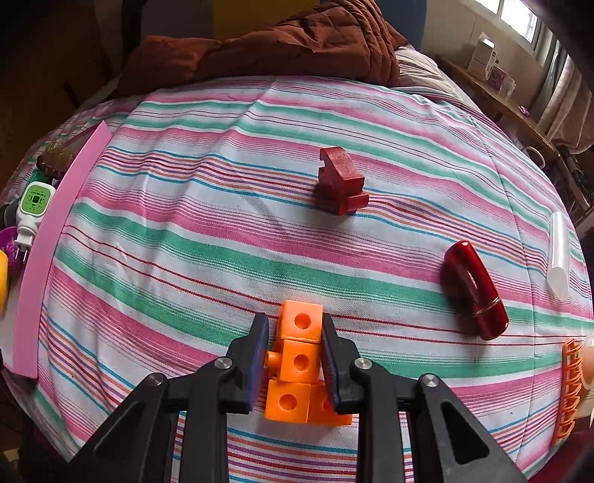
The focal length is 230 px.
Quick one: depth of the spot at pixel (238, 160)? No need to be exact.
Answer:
18 cm
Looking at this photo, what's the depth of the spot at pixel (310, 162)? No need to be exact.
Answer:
18 cm
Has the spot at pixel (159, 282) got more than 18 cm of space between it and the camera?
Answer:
no
